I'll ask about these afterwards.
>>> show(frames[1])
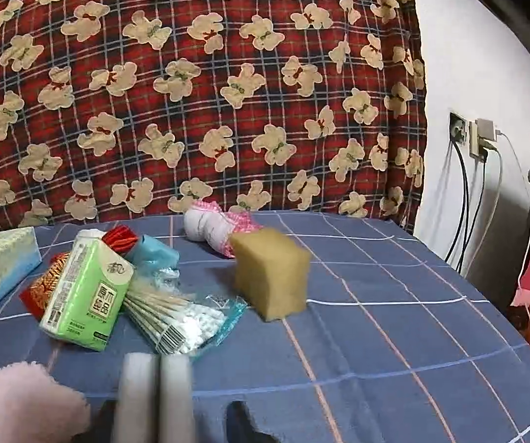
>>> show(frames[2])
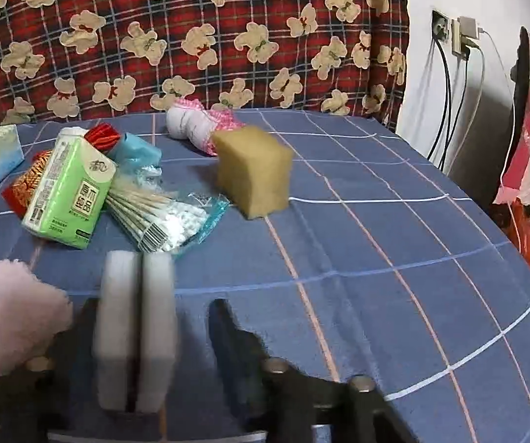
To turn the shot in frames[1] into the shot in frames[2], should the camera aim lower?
yes
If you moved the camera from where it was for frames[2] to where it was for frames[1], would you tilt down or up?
up
